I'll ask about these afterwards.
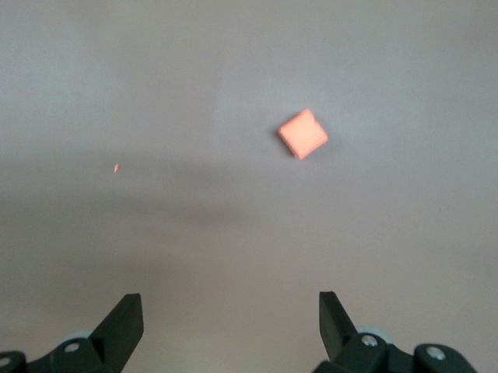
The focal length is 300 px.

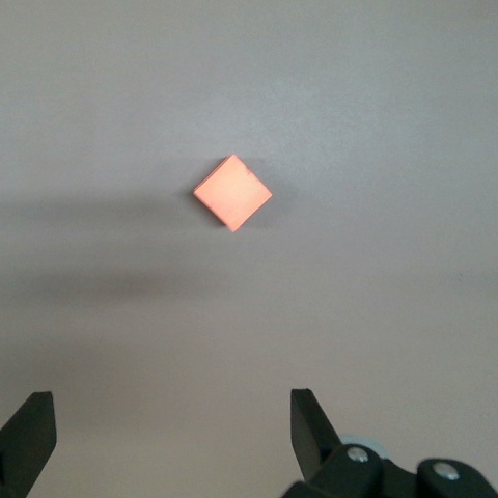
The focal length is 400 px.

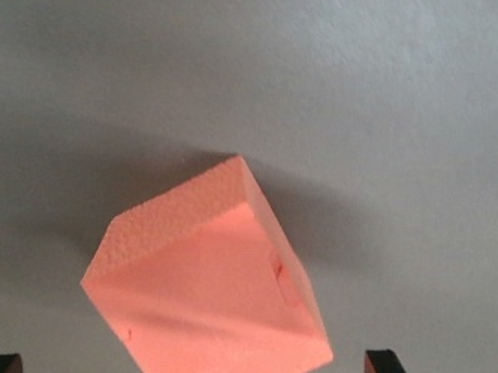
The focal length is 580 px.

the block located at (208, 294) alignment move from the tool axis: Right by 0.3 centimeters, up by 1.3 centimeters.
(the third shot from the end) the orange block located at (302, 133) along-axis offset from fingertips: 38.6 centimeters.
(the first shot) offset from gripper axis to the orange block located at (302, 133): Right by 10.7 centimeters, up by 11.3 centimeters.
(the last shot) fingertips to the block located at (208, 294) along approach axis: 2.1 centimeters.
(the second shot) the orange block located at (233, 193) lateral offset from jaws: Right by 5.2 centimeters.
